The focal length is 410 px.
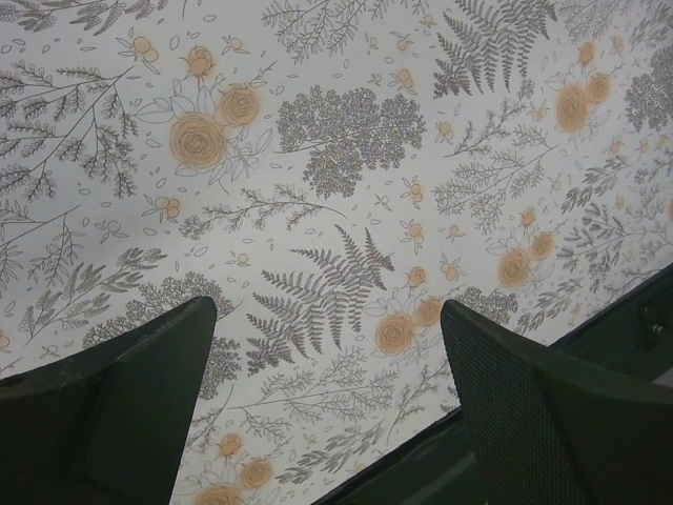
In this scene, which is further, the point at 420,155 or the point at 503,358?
the point at 420,155

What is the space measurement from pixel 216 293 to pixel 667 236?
535 mm

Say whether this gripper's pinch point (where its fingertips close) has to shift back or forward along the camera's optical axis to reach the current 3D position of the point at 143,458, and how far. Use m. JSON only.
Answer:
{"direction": "back", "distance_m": 0.054}

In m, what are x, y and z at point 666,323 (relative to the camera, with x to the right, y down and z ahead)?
(0.429, 0.085, 0.517)

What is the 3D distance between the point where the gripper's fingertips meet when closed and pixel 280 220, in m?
0.190

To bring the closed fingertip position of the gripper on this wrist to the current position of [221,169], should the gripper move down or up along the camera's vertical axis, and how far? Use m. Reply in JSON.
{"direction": "up", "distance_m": 0.083}

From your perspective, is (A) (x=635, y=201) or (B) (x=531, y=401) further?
(A) (x=635, y=201)

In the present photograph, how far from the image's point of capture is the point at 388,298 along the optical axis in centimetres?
37.7

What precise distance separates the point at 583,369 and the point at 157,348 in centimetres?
9.7

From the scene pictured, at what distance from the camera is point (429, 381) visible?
409mm

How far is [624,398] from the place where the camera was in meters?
0.061

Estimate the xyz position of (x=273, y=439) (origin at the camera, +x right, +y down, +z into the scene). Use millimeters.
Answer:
(-48, 161, 361)

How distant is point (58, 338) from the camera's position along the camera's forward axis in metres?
0.289

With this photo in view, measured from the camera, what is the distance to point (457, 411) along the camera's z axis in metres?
0.432

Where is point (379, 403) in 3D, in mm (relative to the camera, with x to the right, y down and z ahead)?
(49, 140, 393)

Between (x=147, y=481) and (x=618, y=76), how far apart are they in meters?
0.538

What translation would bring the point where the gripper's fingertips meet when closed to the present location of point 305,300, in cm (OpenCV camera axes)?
(-1.8, 1.9, 20.0)

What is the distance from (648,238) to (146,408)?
581mm

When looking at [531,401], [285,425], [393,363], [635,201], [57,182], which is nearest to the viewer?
[531,401]

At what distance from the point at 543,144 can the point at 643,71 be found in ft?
0.506

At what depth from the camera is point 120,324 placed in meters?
0.303

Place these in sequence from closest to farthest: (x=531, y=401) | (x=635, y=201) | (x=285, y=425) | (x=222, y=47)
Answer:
1. (x=531, y=401)
2. (x=222, y=47)
3. (x=285, y=425)
4. (x=635, y=201)

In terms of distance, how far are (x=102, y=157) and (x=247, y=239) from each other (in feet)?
0.378

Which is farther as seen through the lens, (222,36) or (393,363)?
(393,363)

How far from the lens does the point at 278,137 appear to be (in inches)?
12.54

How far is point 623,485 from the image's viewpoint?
0.199 feet

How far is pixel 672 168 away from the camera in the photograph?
481 millimetres
